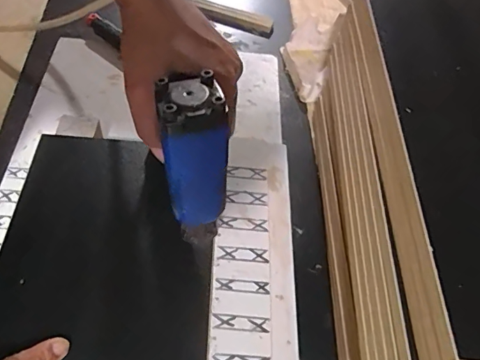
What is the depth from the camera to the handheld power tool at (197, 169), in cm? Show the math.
Edge pixels: (178, 74), (203, 246)
True size across the line of sight ≈ 12.0 cm
Apparent size = √((203 - 178)² + (246 - 74)²) = 174 px
Focal length ≈ 430 px
Distance = focal length · true size / apparent size = 430 · 12.0 / 174 = 29.7 cm
